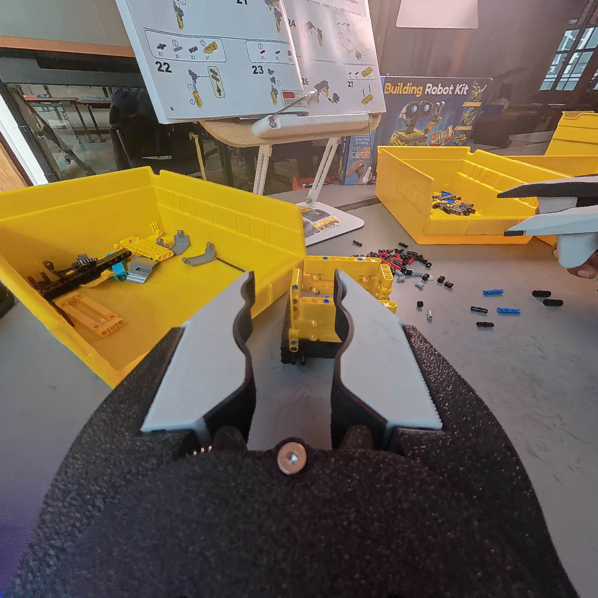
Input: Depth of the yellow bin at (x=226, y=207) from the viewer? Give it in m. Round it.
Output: 0.32 meters
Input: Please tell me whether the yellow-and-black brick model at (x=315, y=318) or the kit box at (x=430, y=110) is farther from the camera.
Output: The kit box
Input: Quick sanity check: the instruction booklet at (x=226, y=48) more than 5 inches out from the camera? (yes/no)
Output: Yes
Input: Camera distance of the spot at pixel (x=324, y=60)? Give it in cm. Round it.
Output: 34 centimeters
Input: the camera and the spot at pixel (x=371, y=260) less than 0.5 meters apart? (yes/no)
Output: Yes
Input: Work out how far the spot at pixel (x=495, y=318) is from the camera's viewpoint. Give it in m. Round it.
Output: 0.28 meters
